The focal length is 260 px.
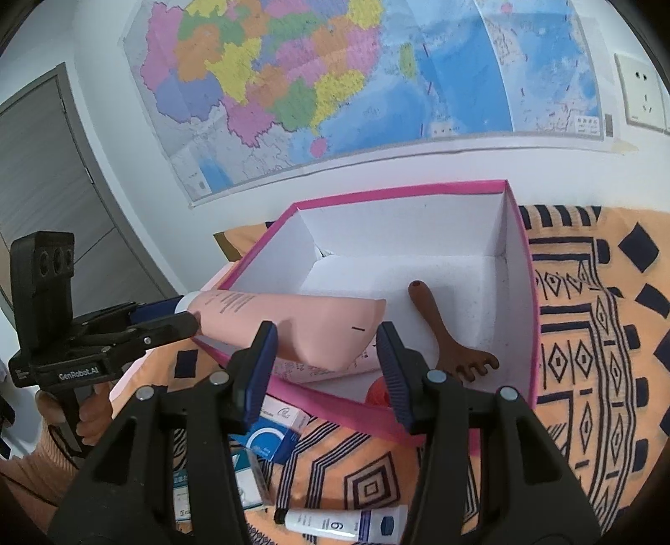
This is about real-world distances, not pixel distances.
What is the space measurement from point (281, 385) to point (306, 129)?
0.343 meters

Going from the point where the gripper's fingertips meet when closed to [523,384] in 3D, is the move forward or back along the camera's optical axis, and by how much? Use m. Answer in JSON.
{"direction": "back", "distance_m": 0.028}

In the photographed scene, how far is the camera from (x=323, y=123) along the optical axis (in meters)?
0.331

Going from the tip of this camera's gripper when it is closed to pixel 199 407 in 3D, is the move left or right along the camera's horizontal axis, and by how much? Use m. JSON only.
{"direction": "left", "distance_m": 0.037}

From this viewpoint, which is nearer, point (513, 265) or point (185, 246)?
point (513, 265)

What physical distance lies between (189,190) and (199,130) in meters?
0.225

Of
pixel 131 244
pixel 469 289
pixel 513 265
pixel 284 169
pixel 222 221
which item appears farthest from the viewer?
pixel 131 244

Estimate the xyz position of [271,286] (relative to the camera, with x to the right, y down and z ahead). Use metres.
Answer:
(-0.071, 0.031, 0.337)

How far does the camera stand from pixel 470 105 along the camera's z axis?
0.215 m

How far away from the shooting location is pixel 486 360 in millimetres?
178

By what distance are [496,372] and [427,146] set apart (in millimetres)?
263

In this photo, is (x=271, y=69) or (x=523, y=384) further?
(x=271, y=69)

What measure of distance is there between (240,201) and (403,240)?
38.2cm

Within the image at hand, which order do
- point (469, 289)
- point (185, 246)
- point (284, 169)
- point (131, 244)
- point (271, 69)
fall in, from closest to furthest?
point (469, 289)
point (271, 69)
point (284, 169)
point (185, 246)
point (131, 244)

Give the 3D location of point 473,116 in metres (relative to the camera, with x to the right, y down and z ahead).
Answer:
(0.169, -0.167, 0.223)

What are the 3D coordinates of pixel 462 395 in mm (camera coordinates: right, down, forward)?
(42, 40, 62)

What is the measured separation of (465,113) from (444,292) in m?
0.210

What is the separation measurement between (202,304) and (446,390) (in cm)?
17.0

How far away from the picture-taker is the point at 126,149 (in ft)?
2.350

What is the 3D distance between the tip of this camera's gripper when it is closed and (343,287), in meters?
0.222

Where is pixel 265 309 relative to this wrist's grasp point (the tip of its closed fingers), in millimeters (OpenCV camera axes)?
(-36, -10, 17)

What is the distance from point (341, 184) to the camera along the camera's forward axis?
15.27 inches

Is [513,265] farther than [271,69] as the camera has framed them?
No

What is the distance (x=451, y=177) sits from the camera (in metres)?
0.288

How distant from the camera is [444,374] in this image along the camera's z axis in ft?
0.241

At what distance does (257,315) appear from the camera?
0.472 feet

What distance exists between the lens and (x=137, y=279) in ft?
3.709
